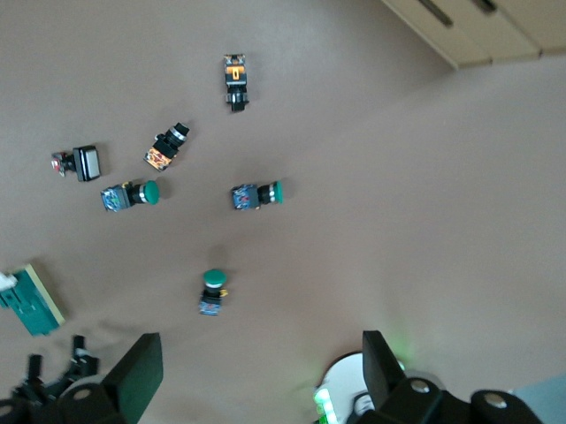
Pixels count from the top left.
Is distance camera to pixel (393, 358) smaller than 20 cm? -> yes
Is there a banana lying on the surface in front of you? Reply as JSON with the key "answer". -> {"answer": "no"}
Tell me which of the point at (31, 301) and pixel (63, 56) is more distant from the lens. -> point at (31, 301)
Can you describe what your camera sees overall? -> Several small dark components, some with teal round ends and some with orange or pale parts, are scattered across a plain greyish surface. Dark gripper parts show along the bottom edge, near a white rounded object with a green glow. A teal object sits at the left and a beige piece with dark slots is in the top right corner.
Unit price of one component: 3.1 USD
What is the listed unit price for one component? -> The listed unit price is 3.1 USD.
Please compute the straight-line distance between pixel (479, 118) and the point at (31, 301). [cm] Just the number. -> 80.1
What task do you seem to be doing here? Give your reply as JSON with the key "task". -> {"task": "probably picking up or sorting small components scattered on a surface"}
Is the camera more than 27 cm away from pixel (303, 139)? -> yes
